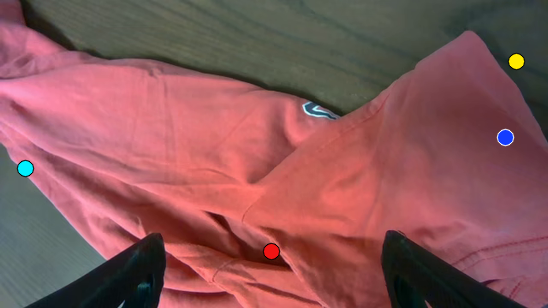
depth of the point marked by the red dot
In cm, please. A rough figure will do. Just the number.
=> 23
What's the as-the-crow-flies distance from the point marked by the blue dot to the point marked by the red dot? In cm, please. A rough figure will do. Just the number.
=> 18
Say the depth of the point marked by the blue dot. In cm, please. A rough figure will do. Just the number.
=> 17
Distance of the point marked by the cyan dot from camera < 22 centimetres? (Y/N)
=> N
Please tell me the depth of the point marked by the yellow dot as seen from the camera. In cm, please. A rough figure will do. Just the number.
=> 19
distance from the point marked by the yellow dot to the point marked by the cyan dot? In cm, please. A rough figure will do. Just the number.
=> 49
